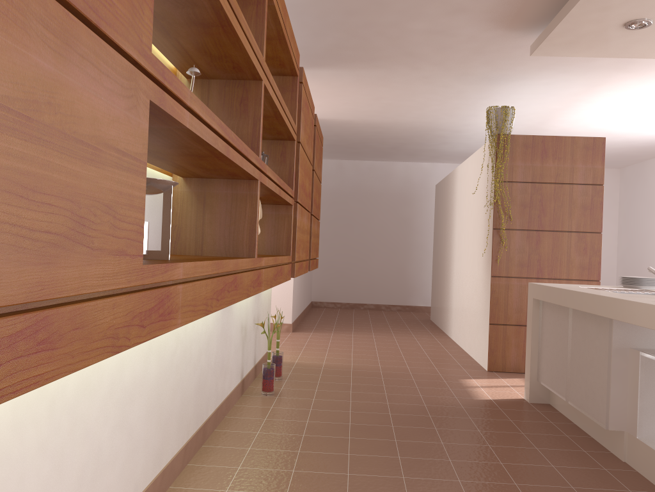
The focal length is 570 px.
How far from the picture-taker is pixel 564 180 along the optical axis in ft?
15.6

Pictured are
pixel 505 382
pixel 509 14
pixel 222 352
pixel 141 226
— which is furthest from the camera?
pixel 505 382

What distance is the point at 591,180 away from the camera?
4742 mm

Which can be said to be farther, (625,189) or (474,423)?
(625,189)

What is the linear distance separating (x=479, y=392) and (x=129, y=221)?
3.63 m

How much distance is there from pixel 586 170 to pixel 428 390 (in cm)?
231

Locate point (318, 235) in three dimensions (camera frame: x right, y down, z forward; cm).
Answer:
(-8, -9, 504)

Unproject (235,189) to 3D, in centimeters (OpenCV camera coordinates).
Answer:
(-32, -19, 194)

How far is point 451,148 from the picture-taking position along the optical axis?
814 cm

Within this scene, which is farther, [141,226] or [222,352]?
[222,352]

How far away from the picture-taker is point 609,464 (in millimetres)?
2703

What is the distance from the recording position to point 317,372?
4472 mm

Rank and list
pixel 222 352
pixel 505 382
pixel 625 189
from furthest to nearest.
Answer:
pixel 625 189, pixel 505 382, pixel 222 352

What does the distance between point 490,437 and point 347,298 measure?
21.4 ft

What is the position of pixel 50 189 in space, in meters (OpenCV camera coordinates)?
(-0.31, -0.06, 0.63)

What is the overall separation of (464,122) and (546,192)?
79.7 inches

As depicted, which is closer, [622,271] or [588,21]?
[588,21]

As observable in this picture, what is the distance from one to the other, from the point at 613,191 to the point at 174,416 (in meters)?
8.97

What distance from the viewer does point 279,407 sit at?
3.45 metres

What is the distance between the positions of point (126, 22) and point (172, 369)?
1.69 metres

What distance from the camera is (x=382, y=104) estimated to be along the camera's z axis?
5867mm

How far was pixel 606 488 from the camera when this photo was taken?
7.91 feet

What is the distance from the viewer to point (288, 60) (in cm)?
274
